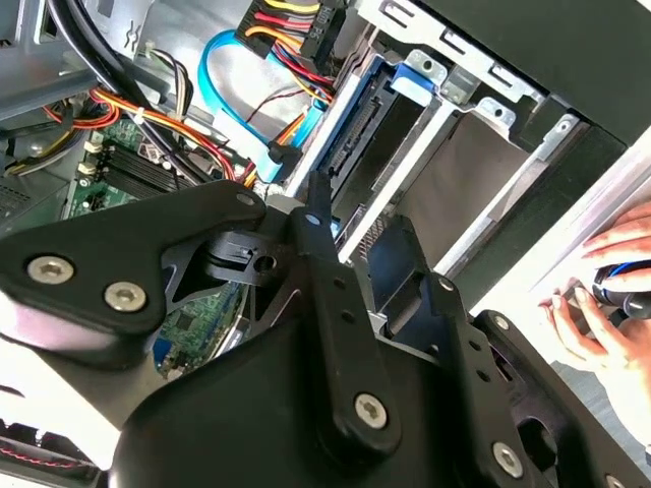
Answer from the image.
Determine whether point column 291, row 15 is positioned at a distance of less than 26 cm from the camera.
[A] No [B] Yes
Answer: B
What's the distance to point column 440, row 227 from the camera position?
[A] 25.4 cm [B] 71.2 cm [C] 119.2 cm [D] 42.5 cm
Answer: A
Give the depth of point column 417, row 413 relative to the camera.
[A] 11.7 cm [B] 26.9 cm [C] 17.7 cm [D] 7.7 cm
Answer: D
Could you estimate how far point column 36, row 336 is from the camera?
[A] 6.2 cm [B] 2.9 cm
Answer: A
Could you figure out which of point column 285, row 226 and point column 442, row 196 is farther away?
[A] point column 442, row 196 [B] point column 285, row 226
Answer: A
